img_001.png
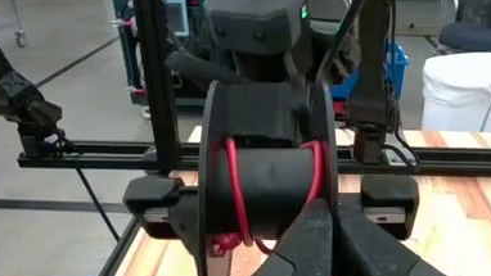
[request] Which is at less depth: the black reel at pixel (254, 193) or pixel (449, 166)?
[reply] The black reel at pixel (254, 193).
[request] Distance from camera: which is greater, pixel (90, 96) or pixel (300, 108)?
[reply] Pixel (90, 96).
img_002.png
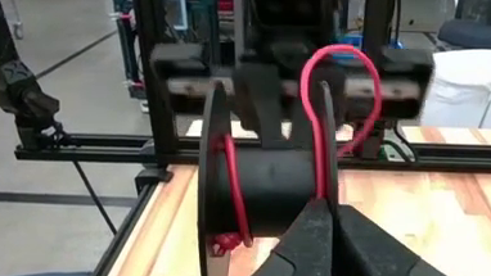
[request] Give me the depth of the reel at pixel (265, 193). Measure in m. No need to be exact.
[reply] ~0.13 m.
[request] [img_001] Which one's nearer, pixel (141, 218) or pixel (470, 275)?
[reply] Pixel (141, 218).
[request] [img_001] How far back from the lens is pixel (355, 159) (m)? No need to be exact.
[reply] ~0.73 m.
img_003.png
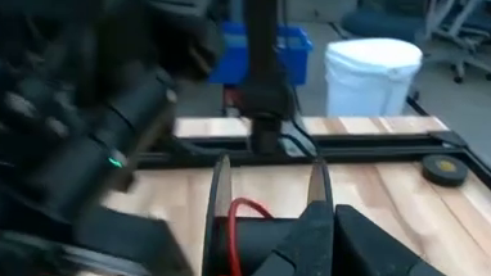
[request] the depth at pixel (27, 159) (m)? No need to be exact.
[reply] ~0.18 m.
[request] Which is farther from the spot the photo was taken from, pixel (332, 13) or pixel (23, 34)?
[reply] Pixel (332, 13).
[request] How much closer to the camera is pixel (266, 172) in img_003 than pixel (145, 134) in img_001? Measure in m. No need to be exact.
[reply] 1.86 m.
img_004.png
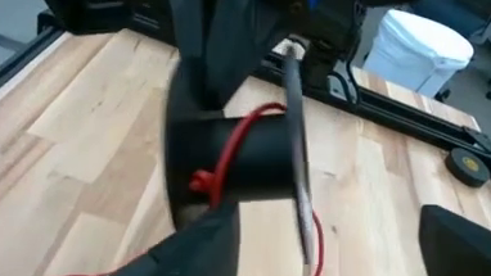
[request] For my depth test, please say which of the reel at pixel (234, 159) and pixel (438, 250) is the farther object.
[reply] The reel at pixel (234, 159).
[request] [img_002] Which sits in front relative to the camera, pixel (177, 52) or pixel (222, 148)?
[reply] Pixel (222, 148).
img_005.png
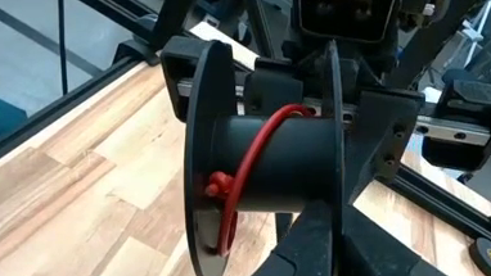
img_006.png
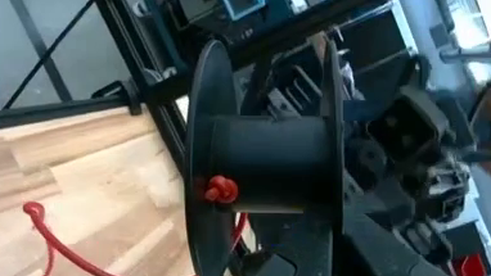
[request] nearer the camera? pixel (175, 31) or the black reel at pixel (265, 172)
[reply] The black reel at pixel (265, 172).
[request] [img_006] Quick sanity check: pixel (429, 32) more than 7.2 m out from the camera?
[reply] No.
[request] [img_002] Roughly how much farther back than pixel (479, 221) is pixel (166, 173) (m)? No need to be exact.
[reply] ~0.15 m.
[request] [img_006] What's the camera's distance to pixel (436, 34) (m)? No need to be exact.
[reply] ~4.35 m.
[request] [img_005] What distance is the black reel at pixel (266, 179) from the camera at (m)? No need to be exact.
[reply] ~0.12 m.
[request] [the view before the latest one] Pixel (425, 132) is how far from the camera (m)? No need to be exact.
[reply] ~0.21 m.
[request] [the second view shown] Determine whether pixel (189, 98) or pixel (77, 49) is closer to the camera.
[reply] Pixel (189, 98).
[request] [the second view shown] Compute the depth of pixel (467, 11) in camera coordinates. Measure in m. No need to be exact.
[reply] ~2.75 m.
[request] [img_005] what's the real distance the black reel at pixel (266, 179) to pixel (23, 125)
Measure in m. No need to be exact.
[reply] ~0.42 m.
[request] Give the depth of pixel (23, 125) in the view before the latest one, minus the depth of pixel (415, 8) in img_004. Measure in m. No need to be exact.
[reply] -2.02 m.
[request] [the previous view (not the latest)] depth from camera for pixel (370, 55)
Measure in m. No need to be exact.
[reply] ~0.21 m.
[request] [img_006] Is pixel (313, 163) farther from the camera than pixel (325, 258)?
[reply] Yes.
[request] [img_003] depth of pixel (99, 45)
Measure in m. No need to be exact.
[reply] ~0.21 m.
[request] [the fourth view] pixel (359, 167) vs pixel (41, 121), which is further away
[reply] Pixel (359, 167).
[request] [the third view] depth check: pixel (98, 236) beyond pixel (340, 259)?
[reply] Yes.
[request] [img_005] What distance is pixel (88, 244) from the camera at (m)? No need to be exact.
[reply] ~0.39 m.
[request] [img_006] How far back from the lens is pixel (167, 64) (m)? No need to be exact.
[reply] ~2.71 m.
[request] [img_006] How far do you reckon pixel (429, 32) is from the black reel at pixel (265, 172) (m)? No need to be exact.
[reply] ~4.84 m.
